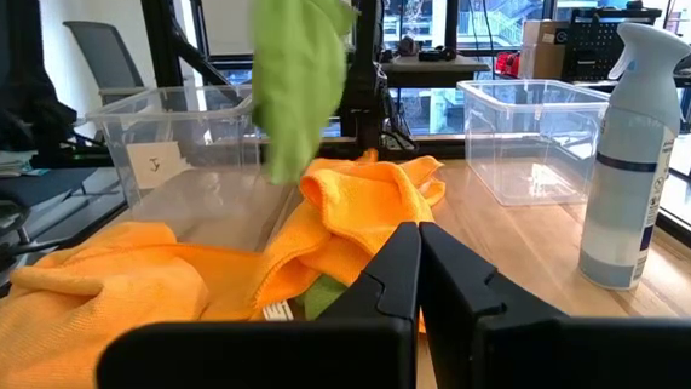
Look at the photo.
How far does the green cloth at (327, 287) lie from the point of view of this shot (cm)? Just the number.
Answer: 32.3
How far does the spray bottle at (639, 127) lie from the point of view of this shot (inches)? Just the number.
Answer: 13.0
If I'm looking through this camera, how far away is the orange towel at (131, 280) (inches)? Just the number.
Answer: 11.7
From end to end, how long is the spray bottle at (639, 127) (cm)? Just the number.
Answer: 23.8
